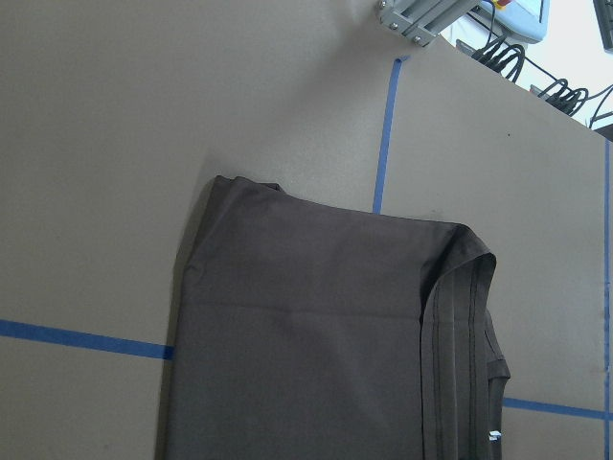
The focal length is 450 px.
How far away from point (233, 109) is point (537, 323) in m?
0.434

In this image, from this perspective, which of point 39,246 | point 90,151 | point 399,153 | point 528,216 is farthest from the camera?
point 528,216

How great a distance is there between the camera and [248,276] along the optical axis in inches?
14.69

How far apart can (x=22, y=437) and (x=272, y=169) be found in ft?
0.884

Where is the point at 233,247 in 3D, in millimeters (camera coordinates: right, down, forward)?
(-61, 13, 371)

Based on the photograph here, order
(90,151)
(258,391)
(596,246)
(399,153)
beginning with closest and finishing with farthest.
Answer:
(90,151) → (258,391) → (399,153) → (596,246)

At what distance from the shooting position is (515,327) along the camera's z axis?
0.520 m

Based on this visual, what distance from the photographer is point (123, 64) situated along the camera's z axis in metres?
0.354

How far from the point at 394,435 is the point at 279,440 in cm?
11.8

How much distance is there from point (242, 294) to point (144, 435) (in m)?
0.124

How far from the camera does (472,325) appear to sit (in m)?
0.482

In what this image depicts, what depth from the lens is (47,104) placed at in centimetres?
32.3

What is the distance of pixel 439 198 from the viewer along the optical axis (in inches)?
19.46

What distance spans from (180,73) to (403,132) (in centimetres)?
24.0

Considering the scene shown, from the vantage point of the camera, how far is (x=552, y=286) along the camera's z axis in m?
0.565

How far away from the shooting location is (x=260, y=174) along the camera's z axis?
1.297 feet

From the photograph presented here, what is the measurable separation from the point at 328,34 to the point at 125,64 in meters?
0.207

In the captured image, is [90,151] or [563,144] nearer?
[90,151]

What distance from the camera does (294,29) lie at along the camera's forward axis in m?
0.438

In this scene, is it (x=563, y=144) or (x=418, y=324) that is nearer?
(x=418, y=324)

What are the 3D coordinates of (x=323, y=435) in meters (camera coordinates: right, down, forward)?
(0.014, 0.174, 0.382)

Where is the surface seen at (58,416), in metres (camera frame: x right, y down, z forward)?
(-0.165, 0.123, 0.296)

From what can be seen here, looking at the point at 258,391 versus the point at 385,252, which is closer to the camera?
the point at 258,391
